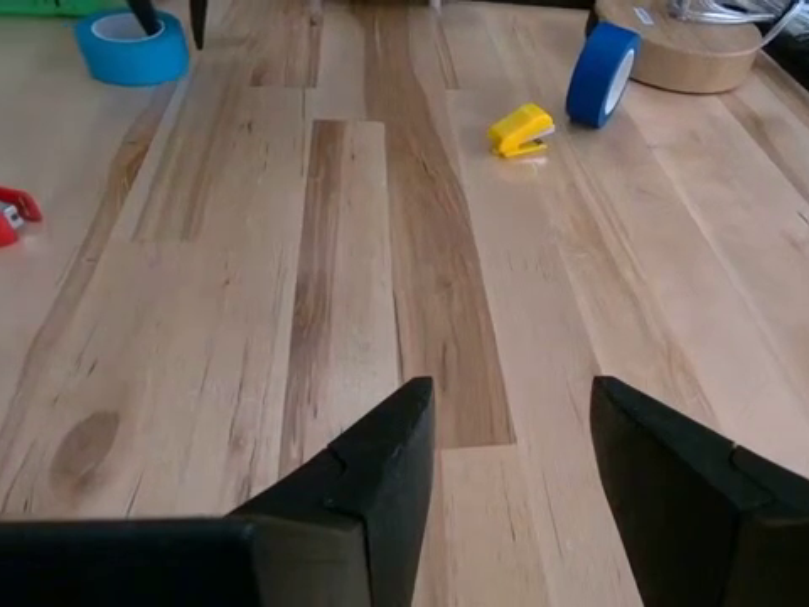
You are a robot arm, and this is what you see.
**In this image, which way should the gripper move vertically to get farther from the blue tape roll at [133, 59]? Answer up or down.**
Down

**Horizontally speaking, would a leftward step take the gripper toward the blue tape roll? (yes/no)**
Yes

